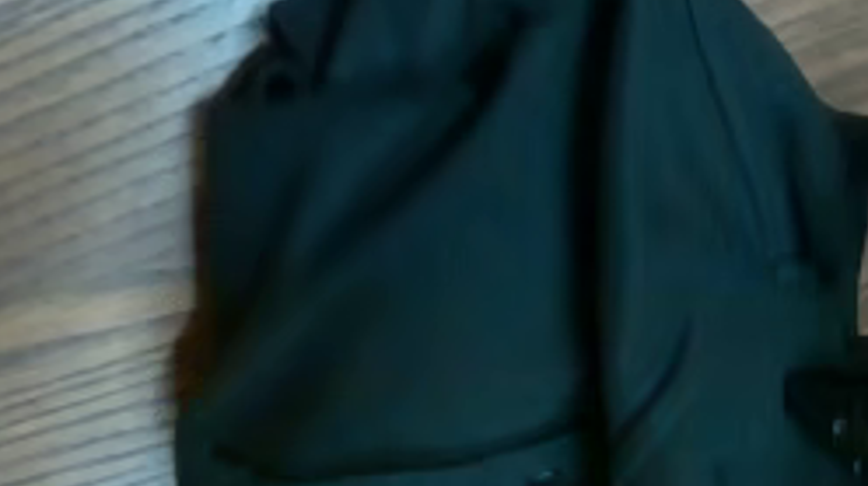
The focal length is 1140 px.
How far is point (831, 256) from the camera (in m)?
0.306
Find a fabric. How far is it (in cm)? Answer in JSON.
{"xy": [537, 169], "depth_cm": 27.5}
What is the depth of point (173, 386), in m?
0.324
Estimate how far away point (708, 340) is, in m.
0.278
